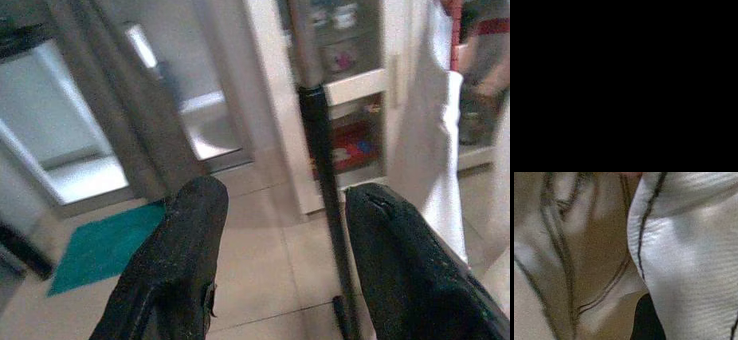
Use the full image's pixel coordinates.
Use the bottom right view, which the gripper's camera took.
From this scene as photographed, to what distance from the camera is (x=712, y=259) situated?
54 millimetres

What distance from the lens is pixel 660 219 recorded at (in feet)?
0.19

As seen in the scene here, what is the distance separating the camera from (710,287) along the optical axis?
5.4 centimetres

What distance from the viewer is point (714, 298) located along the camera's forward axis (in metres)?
0.05

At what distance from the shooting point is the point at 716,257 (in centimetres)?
5.4

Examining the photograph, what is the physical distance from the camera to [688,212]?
0.06 m

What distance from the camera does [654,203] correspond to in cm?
6.0

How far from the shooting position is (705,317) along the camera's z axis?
0.05 metres

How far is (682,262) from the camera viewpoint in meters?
0.06
